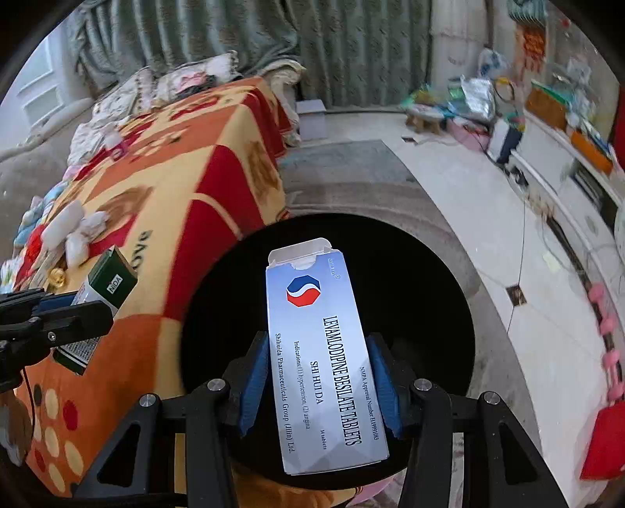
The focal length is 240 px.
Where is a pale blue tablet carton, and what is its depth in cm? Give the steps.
Position in the image: (326, 364)
Endpoints: (270, 363), (366, 348)
Apparent span = √((366 - 270)² + (363 - 348)²) = 97 px
Physical span ≈ 4.4 cm
Distance = focal length × physical span / apparent span = 240 × 4.4 / 97 = 10.9 cm
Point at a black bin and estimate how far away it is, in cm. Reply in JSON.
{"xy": [449, 313], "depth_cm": 15.5}
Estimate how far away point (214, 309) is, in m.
0.177
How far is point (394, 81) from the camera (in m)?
1.492
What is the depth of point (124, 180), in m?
0.294
